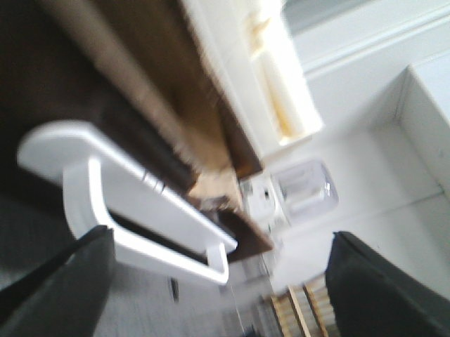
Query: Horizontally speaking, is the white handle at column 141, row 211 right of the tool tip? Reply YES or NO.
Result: NO.
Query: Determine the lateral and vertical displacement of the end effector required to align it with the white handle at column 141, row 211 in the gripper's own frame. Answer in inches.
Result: left by 1.8, down by 1.1
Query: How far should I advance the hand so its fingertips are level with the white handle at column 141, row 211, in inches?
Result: 3.0
